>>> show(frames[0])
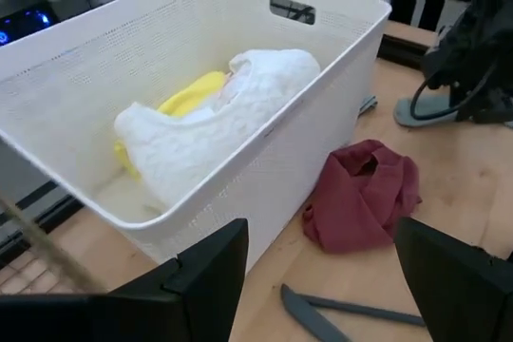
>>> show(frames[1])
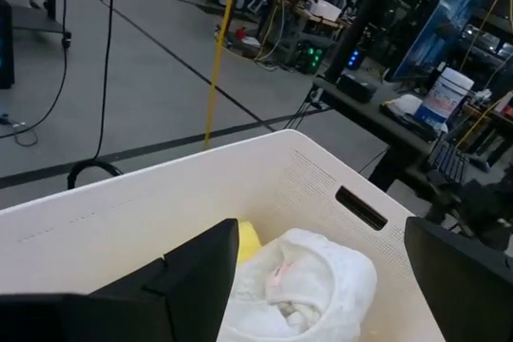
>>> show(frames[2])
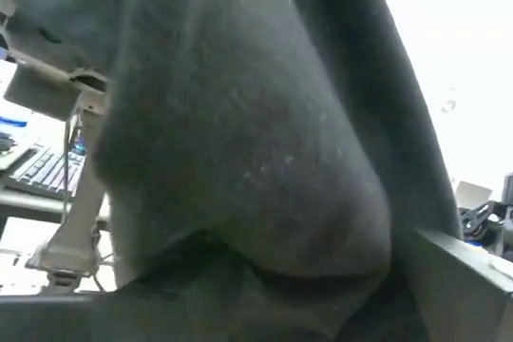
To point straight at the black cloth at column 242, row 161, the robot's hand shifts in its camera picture up.
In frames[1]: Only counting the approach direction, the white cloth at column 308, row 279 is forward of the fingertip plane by 7 inches.
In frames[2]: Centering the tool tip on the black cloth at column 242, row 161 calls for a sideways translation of 1 inch to the left.
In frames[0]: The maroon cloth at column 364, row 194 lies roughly 12 inches from the fingertips.
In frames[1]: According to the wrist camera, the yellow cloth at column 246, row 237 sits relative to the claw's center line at 7 inches down.
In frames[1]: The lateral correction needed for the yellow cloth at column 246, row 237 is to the left.
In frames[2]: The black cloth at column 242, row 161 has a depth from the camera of 3 inches.
